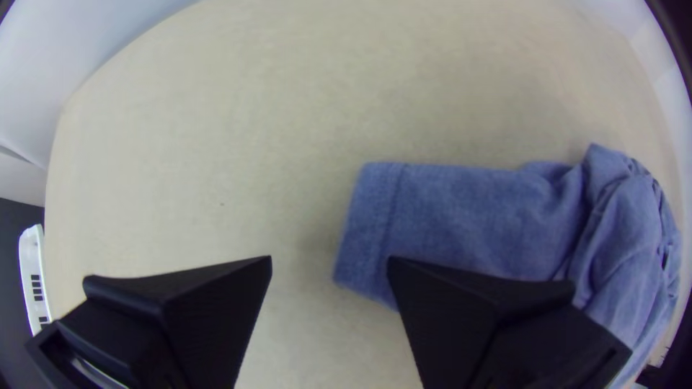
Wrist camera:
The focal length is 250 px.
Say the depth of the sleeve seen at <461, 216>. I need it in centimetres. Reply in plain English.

About 11.1 cm.

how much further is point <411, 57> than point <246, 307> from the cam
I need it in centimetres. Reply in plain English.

Around 6.3 cm, I think.

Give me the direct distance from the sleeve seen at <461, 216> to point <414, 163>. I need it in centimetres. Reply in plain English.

I get 4.0 cm.

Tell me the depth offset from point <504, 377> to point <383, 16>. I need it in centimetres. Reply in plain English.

12.0 cm more distance.

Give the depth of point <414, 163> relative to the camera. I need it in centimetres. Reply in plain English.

Depth: 13.2 cm.

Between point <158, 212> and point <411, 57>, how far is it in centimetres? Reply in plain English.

Around 21.0 cm, point to point.

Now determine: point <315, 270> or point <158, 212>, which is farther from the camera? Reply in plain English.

Point <158, 212> is further.

